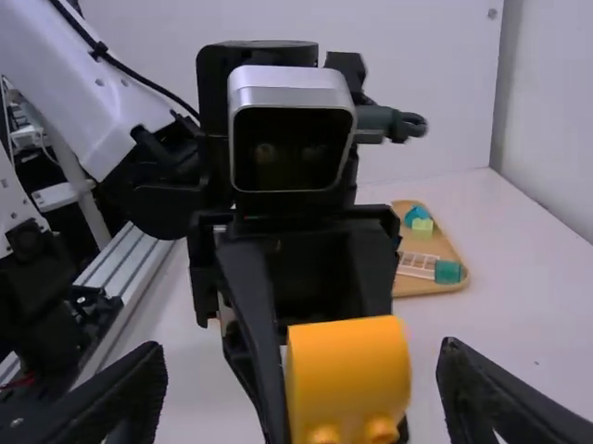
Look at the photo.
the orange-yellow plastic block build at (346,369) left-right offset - right: 12 mm
